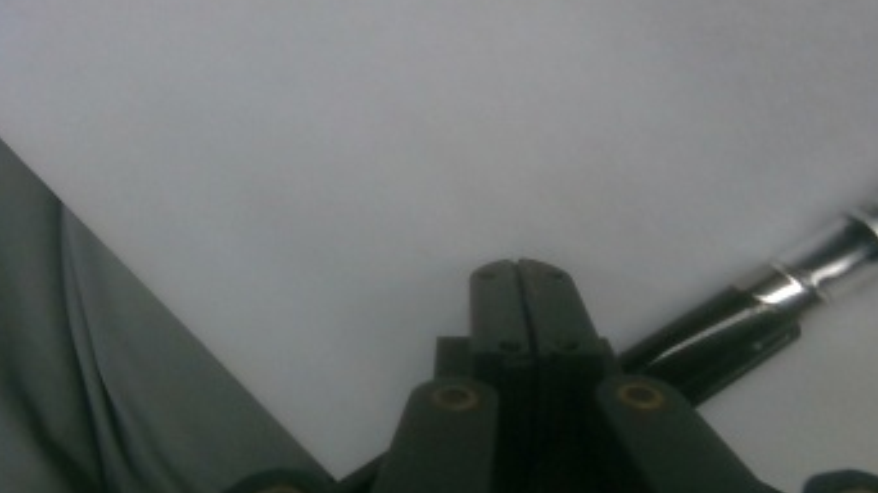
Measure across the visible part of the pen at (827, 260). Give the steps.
Actual span ≈ 1.2 cm
Edge pixels: (812, 236), (846, 290)
Span in pixels = √((846 - 812)² + (290 - 236)²) = 64 px
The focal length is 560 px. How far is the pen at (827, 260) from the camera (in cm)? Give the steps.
Depth = focal length · actual span / span in pixels = 560 · 1.2 / 64 = 10.5 cm
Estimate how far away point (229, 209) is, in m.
0.121
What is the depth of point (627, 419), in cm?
6.6
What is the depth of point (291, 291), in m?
0.120
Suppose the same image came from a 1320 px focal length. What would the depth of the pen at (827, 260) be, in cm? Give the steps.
Depth = focal length · actual span / span in pixels = 1320 · 1.2 / 64 = 24.8 cm
